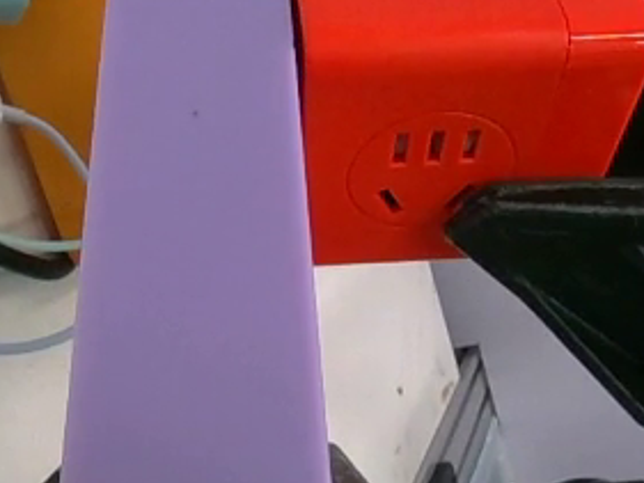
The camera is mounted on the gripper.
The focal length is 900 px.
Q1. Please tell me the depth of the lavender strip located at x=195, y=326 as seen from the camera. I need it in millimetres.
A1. Approximately 114 millimetres.

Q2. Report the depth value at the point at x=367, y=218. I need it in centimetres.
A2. Looks like 17.7 centimetres.

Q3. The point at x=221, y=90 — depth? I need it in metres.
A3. The camera is 0.141 metres from the point at x=221, y=90.

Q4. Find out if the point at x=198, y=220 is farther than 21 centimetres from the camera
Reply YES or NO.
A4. NO

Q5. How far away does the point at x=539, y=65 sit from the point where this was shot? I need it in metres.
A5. Approximately 0.154 metres.

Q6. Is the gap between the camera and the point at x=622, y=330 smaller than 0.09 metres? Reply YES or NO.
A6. NO

